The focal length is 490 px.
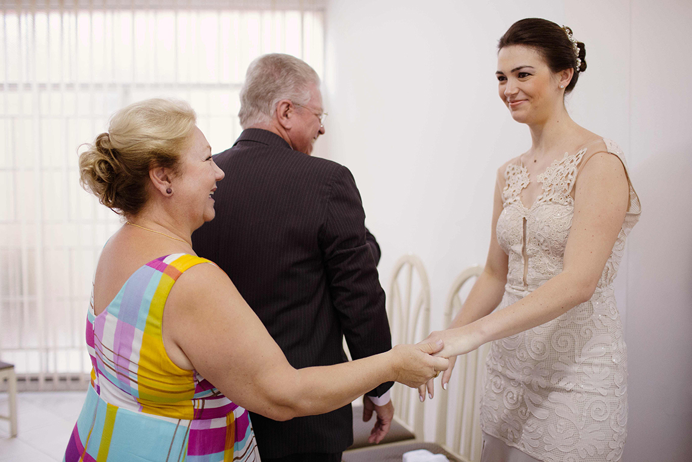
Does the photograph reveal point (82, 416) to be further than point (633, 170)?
No

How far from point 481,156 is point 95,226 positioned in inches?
125

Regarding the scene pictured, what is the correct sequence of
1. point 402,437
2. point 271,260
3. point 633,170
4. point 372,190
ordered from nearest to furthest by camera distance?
point 271,260 < point 633,170 < point 402,437 < point 372,190

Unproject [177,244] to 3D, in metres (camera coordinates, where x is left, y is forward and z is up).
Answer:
(0.31, 0.90, -0.02)

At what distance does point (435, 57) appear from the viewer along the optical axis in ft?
8.08

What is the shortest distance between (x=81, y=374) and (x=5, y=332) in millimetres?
678

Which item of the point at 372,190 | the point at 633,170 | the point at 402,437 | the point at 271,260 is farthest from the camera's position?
the point at 372,190

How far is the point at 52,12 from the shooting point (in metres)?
3.77

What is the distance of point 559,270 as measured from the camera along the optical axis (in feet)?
3.98

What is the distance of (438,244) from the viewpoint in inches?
96.4

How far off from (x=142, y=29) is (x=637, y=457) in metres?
4.14

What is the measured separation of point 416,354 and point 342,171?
1.56 ft

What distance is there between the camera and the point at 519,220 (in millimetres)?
1298

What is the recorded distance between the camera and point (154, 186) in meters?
0.91

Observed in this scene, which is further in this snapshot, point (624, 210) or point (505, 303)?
point (505, 303)

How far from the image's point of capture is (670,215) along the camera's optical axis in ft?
4.50

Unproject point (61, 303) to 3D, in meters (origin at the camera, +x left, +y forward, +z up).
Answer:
(2.29, 3.91, -0.58)

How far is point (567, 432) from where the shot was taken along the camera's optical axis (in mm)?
1162

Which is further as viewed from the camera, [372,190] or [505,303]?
[372,190]

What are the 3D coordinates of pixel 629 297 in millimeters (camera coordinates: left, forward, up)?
(-854, 1463, -201)

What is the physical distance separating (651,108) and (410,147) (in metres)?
1.48

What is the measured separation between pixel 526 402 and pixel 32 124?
4099 millimetres

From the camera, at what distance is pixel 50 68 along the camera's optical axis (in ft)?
12.5
